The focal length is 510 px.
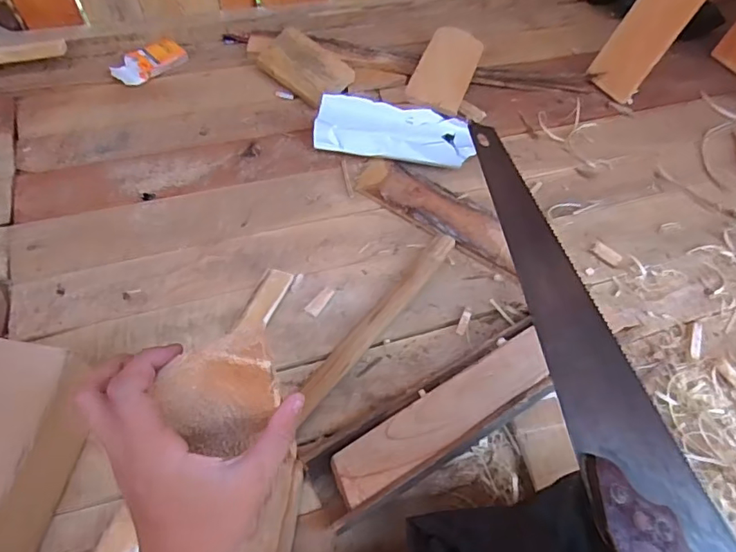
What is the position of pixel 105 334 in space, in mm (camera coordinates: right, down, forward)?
(-325, 72, 637)

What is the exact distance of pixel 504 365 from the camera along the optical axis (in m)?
0.60

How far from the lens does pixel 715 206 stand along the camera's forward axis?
822 mm

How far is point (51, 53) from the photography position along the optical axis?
2.803ft

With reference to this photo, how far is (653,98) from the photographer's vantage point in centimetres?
97.4

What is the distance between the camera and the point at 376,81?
0.94 meters

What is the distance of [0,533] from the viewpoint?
0.44 m

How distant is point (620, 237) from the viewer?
30.39 inches

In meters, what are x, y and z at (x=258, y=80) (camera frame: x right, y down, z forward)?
(-0.191, -0.342, 0.903)

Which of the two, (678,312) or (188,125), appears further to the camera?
(188,125)

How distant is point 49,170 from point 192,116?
22.8 cm

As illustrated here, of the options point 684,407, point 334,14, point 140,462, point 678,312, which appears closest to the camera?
point 140,462

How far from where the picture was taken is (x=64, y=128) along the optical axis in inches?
32.01

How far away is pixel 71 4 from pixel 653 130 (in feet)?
3.38

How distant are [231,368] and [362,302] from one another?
414mm

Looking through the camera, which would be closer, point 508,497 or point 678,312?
point 508,497

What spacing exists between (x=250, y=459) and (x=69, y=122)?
0.75 m

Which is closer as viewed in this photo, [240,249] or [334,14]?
[240,249]

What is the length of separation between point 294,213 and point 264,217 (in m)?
0.05

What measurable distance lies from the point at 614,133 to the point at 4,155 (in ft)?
3.22

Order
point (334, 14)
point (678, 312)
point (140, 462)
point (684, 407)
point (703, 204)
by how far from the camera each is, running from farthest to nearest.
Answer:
point (334, 14), point (703, 204), point (678, 312), point (684, 407), point (140, 462)

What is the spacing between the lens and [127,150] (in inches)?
31.46

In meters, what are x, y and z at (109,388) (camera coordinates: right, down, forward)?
(-0.139, 0.061, 0.277)
